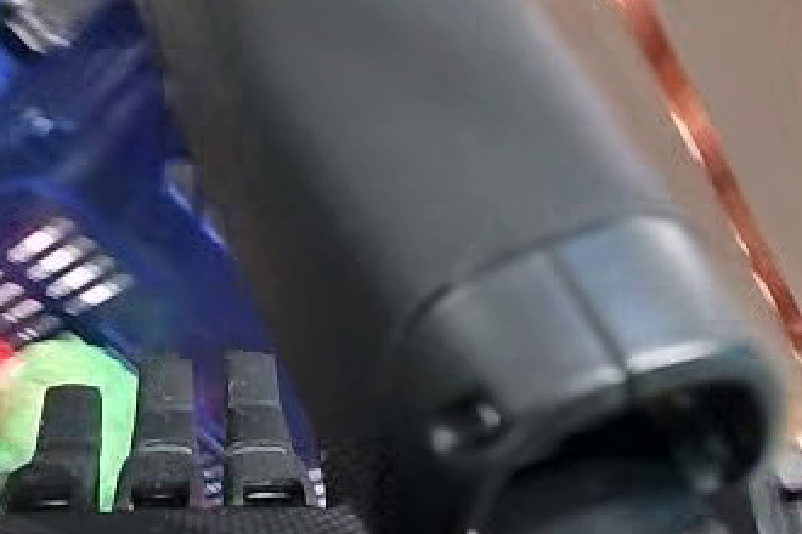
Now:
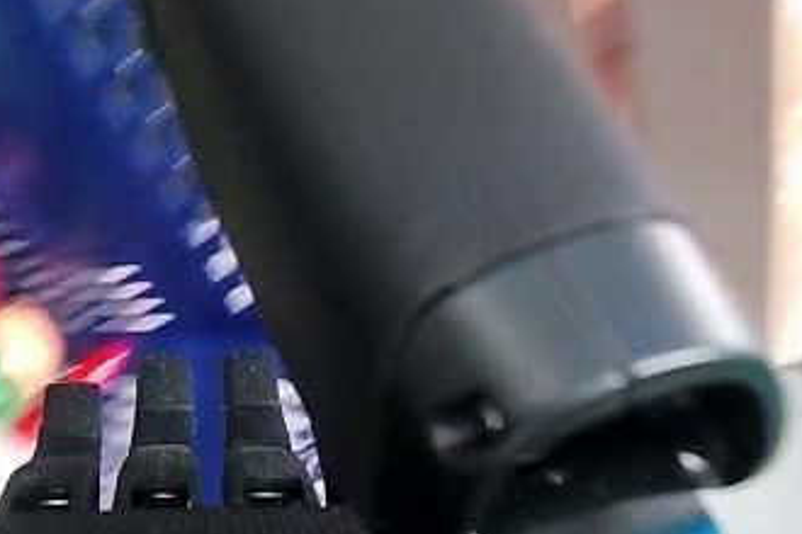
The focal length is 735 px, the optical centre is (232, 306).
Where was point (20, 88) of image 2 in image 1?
[219, 340]
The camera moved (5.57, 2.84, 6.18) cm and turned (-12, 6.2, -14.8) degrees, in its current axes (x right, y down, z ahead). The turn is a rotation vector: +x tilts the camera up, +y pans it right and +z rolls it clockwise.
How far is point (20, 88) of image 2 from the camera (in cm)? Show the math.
Same point in image 1: (219, 340)
Lens distortion: small
Corrected for the turn = (219, 340) rotated by (12, -6.2, 14.8) degrees = (151, 171)
Shift in x = 151 - 20 = 131 px
Pixels from centre = 151 - 232 = -81 px
Depth = (focal length · move right - pixels from centre · move ahead) / shift = (735 · 5.57 - (-81) · 6.18) / 131 = (4093.95 - (-500.58)) / 131 = 4594.53 / 131 = 35.1 cm
